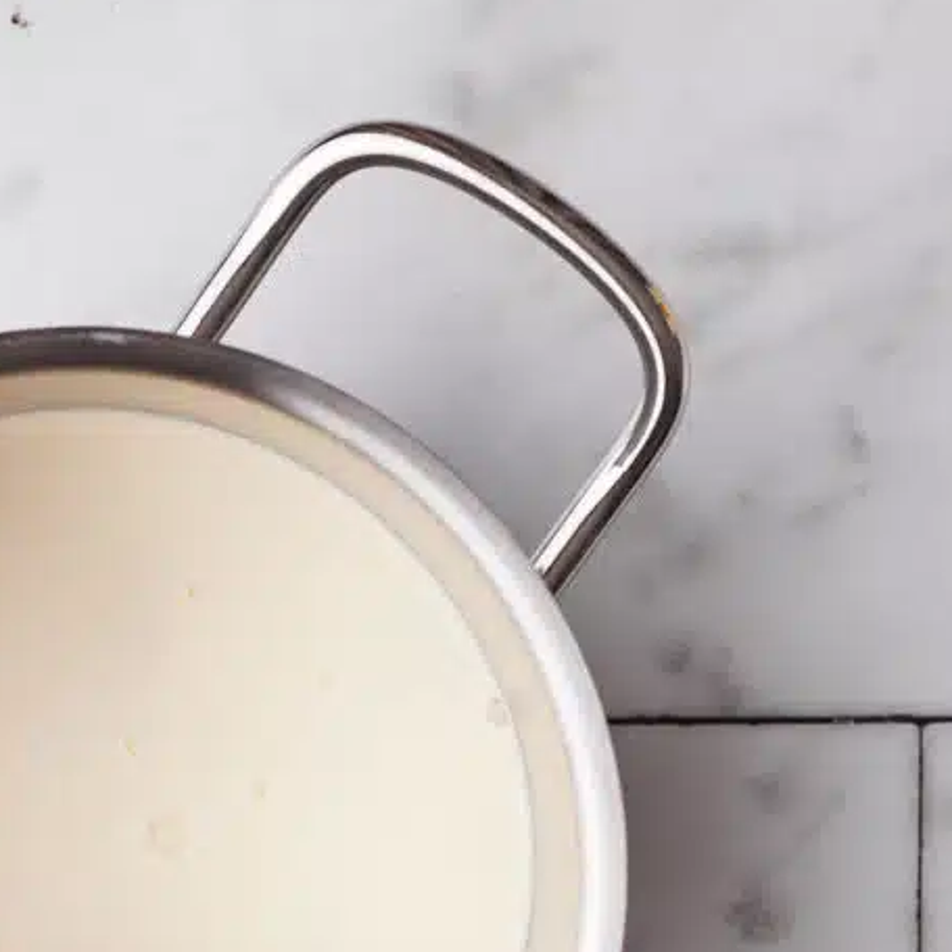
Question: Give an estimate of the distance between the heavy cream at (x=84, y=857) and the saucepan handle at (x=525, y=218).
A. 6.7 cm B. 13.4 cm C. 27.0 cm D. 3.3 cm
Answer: B. 13.4 cm

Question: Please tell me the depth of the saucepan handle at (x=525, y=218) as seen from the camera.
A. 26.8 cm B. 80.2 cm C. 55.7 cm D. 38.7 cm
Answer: C. 55.7 cm

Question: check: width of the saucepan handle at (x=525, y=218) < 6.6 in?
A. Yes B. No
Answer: A. Yes

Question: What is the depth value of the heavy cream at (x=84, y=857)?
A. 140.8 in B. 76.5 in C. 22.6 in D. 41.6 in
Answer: C. 22.6 in

